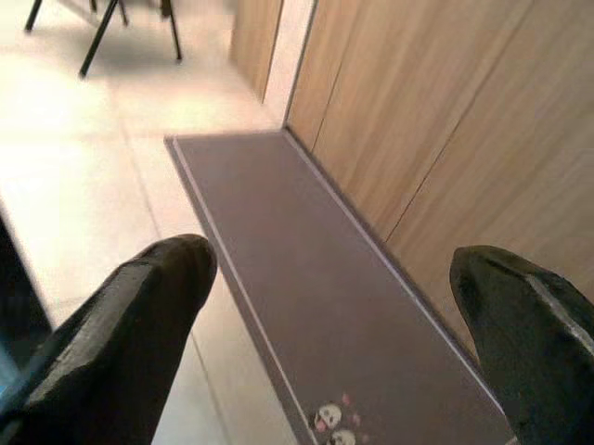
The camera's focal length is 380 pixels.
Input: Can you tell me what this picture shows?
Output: A long dark mat with a light border line lies on a pale tiled floor beside wood-look cabinet panels, with two black gripper fingers in the foreground.
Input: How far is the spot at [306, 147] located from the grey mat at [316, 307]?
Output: Approximately 69.7 cm
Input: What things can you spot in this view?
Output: Long mat, tiled floor, wood-look panels, thin dark furniture legs, two black gripper fingers
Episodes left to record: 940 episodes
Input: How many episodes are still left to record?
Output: 940 episodes
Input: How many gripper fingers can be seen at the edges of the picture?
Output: Two
